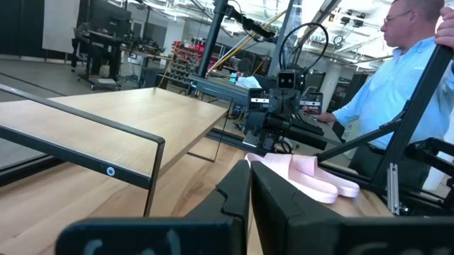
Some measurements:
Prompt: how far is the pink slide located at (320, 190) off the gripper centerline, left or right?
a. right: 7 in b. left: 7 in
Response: a

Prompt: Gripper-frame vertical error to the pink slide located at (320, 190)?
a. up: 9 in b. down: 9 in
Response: b

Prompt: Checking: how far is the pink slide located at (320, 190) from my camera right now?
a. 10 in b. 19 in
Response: b

